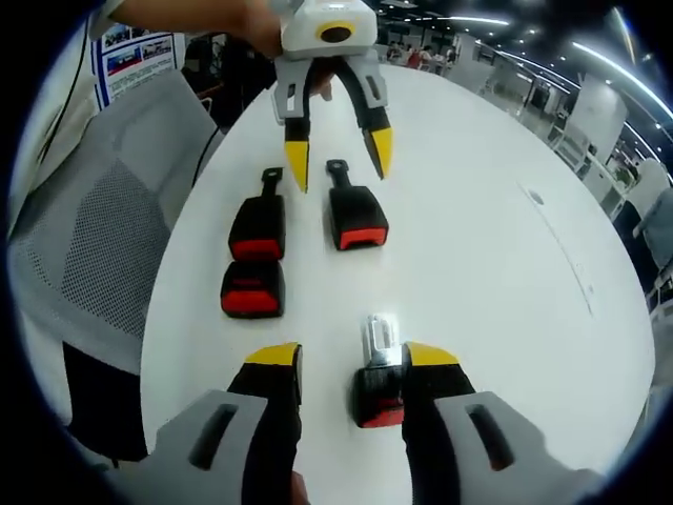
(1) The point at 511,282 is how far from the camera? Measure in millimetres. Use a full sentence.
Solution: The range from the camera to the point at 511,282 is 223 mm.
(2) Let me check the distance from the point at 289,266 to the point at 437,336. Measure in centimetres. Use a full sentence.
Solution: The direct distance between the point at 289,266 and the point at 437,336 works out to 15.6 cm.
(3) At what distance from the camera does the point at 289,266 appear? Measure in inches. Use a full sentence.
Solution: From the lens, the point at 289,266 is about 8.4 in away.
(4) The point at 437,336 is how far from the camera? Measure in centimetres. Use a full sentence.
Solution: Looking through the camera, the point at 437,336 is about 18.1 cm away.
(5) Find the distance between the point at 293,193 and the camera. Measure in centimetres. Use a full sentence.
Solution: The distance between the lens and the point at 293,193 is 28.0 cm.
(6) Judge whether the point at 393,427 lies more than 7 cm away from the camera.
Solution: Yes.
